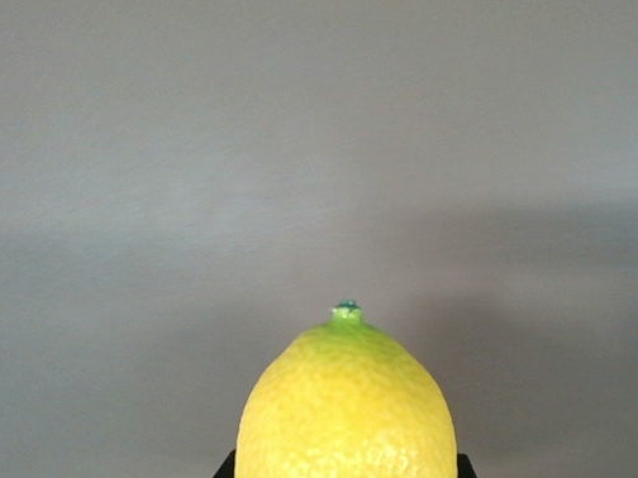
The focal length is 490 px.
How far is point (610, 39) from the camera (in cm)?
22.4
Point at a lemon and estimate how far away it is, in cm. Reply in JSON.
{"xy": [346, 457], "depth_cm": 11.3}
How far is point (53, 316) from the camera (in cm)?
25.3
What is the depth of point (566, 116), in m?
0.230
